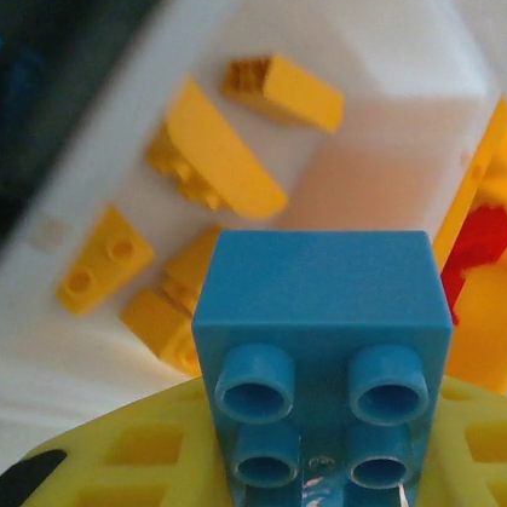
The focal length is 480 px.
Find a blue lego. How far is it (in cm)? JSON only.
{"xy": [322, 330], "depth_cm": 5.6}
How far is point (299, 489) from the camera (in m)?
0.072
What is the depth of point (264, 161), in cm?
21.0
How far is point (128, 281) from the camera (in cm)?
17.9
